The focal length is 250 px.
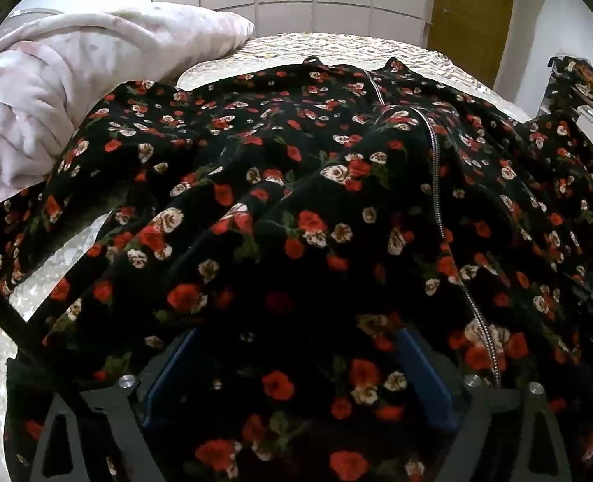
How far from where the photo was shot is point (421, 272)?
0.11m

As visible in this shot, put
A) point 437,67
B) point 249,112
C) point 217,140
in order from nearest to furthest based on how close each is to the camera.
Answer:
point 217,140 < point 249,112 < point 437,67

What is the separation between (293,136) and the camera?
18.4 centimetres

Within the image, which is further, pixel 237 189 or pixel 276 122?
pixel 276 122

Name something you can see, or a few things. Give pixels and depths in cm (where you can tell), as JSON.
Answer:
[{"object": "pink-white quilt", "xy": [56, 84]}, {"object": "silver zipper", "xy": [436, 178], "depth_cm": 14.7}, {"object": "large black floral garment", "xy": [303, 178]}]

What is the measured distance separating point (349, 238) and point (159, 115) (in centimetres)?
25.2

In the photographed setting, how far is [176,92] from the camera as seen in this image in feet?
0.84

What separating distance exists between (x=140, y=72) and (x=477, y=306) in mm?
538

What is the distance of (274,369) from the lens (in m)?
0.09

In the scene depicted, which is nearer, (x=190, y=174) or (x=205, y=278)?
(x=205, y=278)

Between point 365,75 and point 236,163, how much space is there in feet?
0.90

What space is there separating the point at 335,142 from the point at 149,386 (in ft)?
0.68

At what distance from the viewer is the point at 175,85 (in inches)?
16.58

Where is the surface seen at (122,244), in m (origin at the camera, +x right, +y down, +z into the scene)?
(-0.092, 0.001, 0.111)

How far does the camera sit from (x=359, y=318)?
0.10 metres

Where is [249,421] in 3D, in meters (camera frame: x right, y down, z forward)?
(-0.020, 0.072, 0.082)

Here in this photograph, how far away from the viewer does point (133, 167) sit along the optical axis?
0.14 m

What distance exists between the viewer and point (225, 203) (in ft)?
0.44
